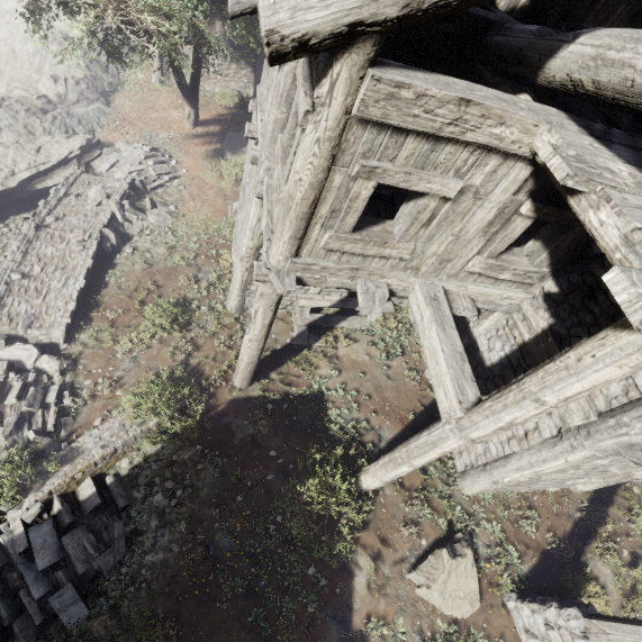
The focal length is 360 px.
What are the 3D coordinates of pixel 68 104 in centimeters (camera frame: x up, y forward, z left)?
(938, 1488, 1092)

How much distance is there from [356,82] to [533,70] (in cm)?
221

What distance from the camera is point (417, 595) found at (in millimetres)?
6731

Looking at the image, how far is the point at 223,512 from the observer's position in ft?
23.4

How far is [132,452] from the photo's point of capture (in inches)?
301

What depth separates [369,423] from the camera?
8.53m

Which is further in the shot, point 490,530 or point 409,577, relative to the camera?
point 490,530

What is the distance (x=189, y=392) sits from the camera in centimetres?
847

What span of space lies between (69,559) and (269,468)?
3.74 metres

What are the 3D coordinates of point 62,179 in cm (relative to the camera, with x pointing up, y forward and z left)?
(477, 1167, 870)

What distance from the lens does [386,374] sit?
30.6 feet

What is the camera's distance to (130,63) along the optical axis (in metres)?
9.89

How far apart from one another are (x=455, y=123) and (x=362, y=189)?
3.93 feet

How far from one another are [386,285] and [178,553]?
244 inches

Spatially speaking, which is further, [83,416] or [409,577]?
[83,416]

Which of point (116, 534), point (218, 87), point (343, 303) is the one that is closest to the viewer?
point (116, 534)

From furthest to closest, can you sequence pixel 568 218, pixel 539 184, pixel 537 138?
pixel 568 218 → pixel 539 184 → pixel 537 138

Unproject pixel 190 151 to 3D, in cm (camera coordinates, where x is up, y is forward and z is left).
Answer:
(746, 1535, 573)

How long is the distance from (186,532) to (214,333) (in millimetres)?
4556

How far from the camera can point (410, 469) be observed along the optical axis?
604 cm

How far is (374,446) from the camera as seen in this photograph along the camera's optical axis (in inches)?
323

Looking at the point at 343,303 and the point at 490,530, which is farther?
the point at 343,303

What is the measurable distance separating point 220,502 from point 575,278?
754 centimetres
